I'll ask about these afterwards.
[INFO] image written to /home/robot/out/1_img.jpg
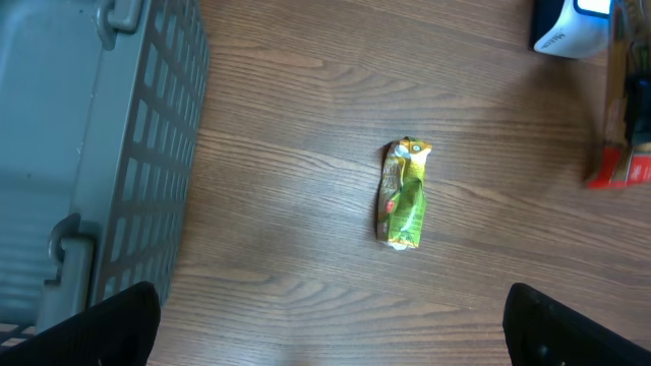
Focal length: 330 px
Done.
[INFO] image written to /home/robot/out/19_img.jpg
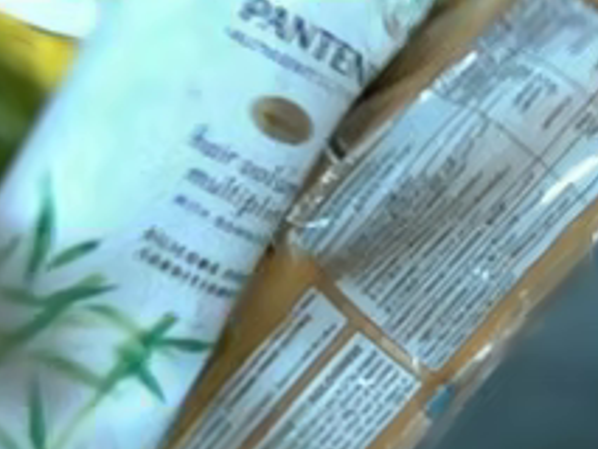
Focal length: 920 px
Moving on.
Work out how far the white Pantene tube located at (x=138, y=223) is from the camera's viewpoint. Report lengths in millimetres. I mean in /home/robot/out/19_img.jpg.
Approximately 177 mm.
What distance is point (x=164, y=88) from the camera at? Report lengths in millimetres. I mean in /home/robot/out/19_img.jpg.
Roughly 174 mm from the viewpoint.
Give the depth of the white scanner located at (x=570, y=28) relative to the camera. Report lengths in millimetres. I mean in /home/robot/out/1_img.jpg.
Estimated at 419 mm.
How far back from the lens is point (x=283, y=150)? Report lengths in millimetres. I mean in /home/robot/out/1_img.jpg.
Point (x=283, y=150) sits about 422 mm away.
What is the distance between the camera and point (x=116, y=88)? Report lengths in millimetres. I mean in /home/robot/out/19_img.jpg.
Depth: 175 mm.
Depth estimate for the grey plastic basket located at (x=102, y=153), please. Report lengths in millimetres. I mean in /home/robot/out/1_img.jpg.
It's 170 mm away.
